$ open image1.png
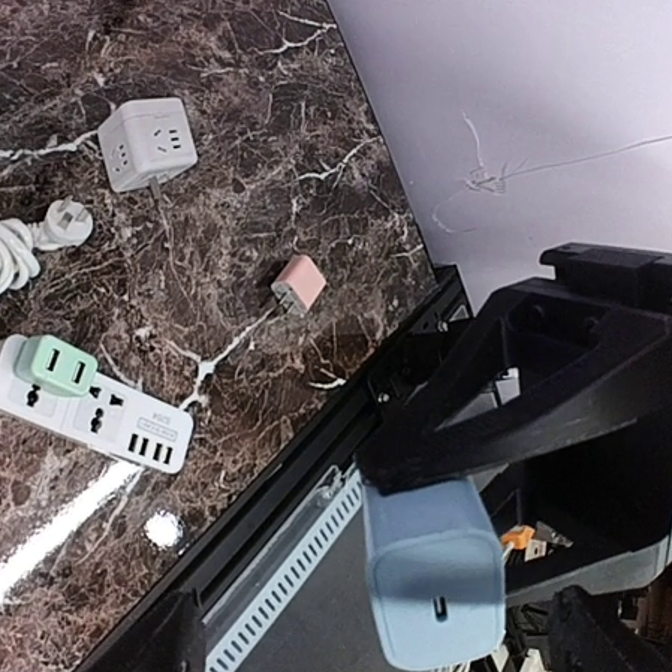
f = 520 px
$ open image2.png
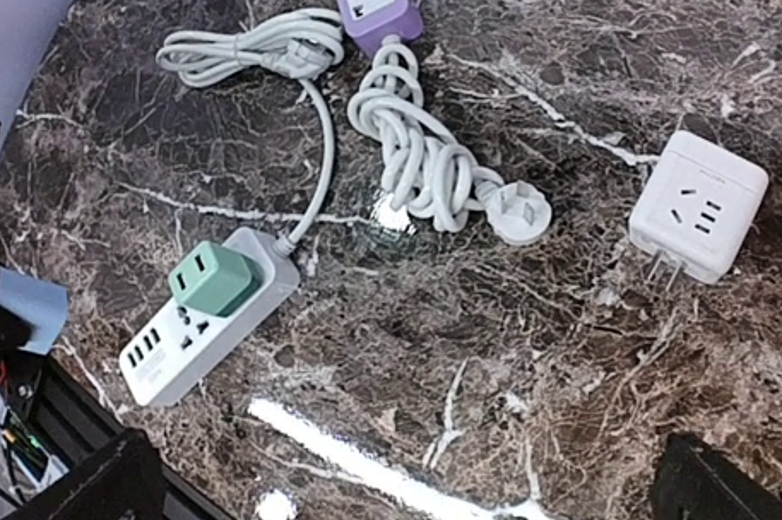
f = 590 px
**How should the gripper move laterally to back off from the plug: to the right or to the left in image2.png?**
left

